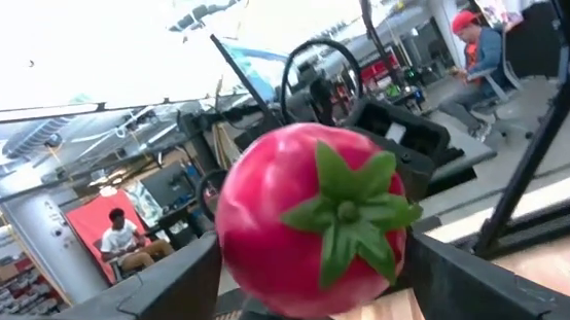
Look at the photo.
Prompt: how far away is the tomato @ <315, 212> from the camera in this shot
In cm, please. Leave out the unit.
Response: 9.7

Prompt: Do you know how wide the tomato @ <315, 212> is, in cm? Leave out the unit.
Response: 6.3

